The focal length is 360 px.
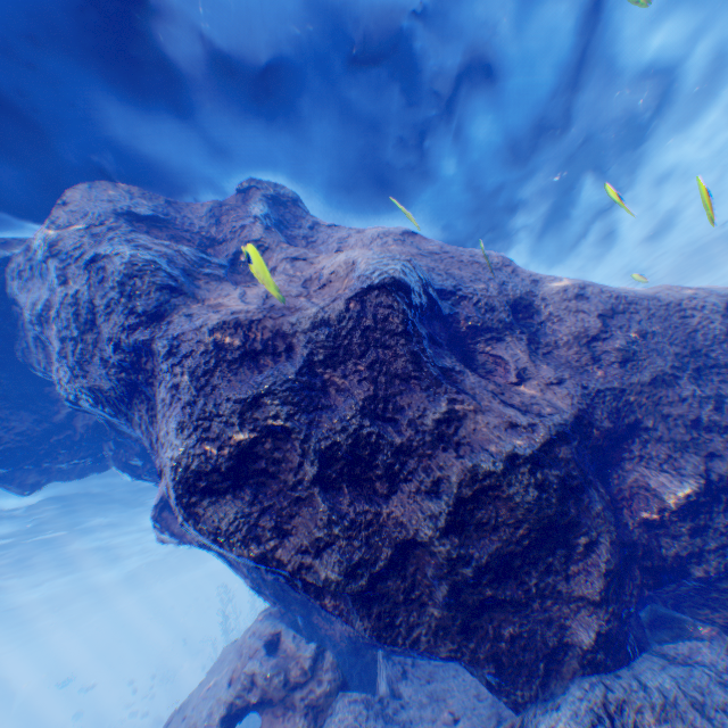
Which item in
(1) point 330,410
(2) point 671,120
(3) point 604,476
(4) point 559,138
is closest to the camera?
(1) point 330,410

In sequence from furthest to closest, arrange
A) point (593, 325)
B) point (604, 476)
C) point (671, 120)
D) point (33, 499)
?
1. point (33, 499)
2. point (671, 120)
3. point (593, 325)
4. point (604, 476)

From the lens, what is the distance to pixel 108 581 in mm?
35594

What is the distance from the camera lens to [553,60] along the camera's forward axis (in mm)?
7766

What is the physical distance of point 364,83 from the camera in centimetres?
661

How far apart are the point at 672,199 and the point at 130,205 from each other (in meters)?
20.0

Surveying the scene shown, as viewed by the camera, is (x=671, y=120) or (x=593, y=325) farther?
(x=671, y=120)

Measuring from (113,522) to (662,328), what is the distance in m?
26.8

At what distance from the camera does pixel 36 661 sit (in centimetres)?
7531

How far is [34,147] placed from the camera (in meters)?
5.48

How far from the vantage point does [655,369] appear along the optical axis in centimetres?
510

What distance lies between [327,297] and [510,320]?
291 cm

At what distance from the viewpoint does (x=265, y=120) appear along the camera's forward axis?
6.45 meters

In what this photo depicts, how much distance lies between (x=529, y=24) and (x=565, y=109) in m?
2.82

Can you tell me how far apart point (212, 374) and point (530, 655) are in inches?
184

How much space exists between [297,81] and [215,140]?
1.73 meters

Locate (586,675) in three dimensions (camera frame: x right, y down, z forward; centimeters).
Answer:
(238, 333, 389)

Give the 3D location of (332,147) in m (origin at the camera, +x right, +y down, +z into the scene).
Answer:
(-0.63, -4.40, 7.39)

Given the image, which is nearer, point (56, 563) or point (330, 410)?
point (330, 410)

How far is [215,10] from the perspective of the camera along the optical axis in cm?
503

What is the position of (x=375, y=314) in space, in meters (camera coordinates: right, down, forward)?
(0.14, -0.60, 4.41)

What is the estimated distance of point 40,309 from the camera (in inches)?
210
